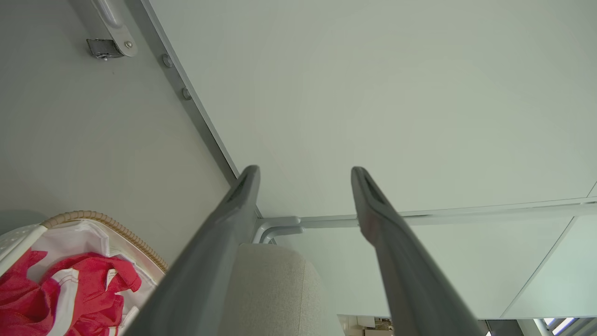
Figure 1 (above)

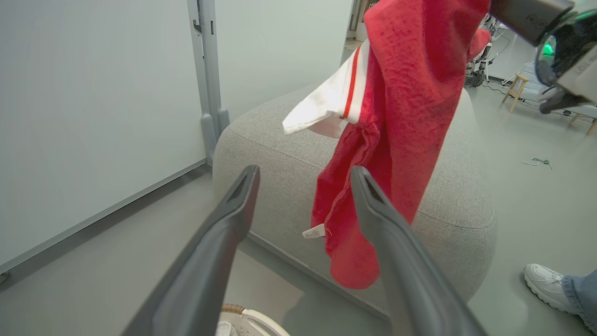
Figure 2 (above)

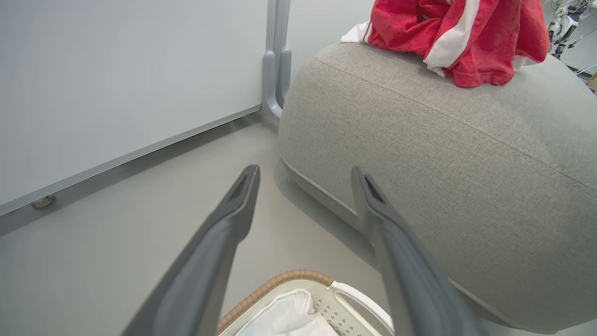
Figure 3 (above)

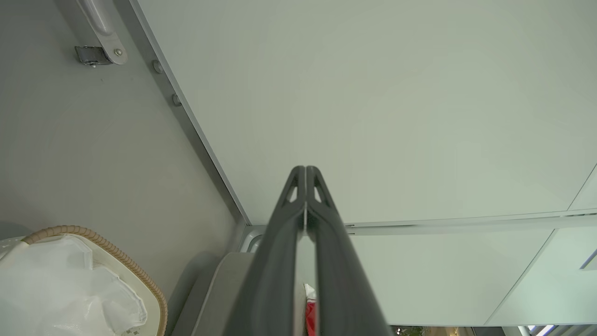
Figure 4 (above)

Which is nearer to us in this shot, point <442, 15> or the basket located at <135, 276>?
the basket located at <135, 276>
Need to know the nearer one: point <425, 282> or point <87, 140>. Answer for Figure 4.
point <87, 140>
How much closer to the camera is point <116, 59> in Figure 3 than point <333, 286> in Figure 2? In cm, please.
9.4 centimeters
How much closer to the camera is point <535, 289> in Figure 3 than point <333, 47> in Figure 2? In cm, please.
103.0 centimeters
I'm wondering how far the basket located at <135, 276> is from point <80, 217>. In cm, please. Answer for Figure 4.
17.0 centimeters
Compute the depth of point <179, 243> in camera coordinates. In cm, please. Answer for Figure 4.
66.2 centimeters
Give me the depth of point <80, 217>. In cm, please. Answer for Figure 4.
41.9 centimeters
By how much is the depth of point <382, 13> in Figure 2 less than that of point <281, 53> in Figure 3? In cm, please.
52.5 centimeters
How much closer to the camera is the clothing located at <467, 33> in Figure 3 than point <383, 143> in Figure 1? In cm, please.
39.8 centimeters
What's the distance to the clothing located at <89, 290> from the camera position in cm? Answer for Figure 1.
31.0 centimeters
